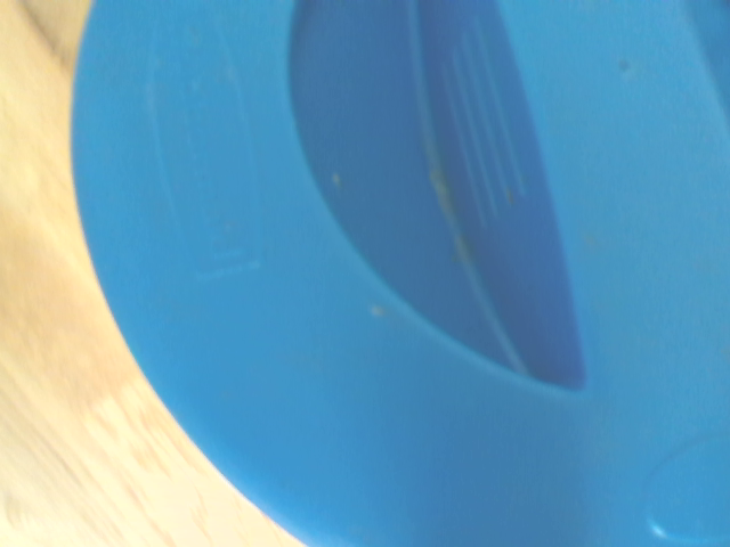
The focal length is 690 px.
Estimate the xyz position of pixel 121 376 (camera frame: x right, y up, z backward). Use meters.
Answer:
(-0.140, -0.063, -0.399)

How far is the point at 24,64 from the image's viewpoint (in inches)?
13.16

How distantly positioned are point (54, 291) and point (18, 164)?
0.069 m

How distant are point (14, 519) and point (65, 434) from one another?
0.207 feet

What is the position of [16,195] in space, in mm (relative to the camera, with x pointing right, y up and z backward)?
(-177, 36, -353)

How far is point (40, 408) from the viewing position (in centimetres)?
39.2

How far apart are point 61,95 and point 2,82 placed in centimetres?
2.6

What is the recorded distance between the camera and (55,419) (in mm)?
397

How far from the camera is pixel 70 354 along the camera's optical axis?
387 millimetres

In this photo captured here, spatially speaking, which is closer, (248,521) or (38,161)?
(38,161)

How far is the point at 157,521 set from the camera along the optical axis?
435mm

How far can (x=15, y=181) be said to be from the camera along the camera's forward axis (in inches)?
13.80

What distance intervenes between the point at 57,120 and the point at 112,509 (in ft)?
0.773

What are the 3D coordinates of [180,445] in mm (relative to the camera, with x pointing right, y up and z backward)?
(-113, -109, -424)

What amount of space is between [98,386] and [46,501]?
0.081 metres

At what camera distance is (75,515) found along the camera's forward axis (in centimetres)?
42.1

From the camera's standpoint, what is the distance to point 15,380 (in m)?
0.383

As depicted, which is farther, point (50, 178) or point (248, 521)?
point (248, 521)

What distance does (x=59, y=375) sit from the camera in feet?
1.277

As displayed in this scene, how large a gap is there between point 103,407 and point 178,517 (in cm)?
9.1
